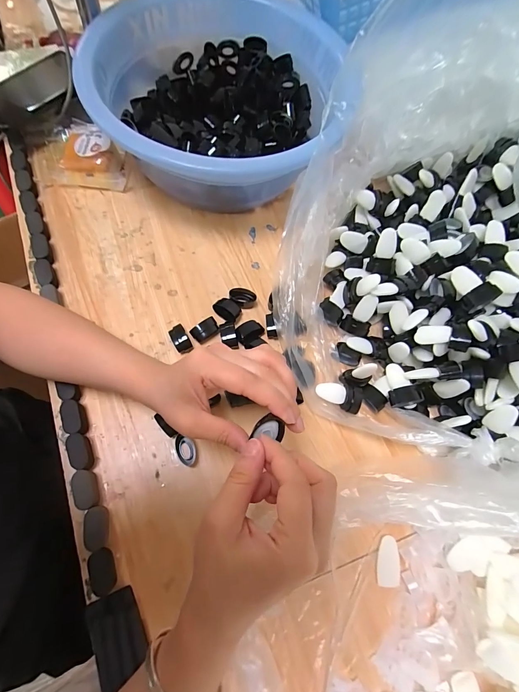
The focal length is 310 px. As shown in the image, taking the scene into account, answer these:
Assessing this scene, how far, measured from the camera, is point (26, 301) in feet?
0.972

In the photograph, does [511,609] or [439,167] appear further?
[439,167]

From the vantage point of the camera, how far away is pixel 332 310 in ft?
1.308

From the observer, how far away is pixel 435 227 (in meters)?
0.429

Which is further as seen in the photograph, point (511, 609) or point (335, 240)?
point (335, 240)

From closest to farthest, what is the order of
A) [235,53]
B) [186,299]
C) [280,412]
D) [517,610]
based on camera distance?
[280,412] < [517,610] < [186,299] < [235,53]

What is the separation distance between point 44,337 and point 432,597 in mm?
443

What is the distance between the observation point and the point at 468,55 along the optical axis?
0.411 metres

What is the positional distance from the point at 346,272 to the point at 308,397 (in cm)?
17.3

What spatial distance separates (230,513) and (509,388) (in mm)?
331

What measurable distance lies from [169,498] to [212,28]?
2.153 feet

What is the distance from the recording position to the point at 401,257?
0.407m

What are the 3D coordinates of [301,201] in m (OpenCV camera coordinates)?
(0.043, -0.153, 0.360)

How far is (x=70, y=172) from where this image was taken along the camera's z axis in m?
0.437

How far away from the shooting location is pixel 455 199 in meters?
0.469

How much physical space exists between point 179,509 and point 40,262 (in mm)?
338

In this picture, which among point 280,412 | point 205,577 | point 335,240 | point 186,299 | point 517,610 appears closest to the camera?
point 205,577

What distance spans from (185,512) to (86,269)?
32.2cm

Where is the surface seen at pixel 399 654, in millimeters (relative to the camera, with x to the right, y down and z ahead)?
(128, 286, 273)

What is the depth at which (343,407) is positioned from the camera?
0.358 m

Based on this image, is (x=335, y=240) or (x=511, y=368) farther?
(x=335, y=240)

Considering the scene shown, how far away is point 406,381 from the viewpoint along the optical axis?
0.357 m

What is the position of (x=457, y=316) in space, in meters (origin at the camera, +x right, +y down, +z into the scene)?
(0.222, -0.030, 0.378)
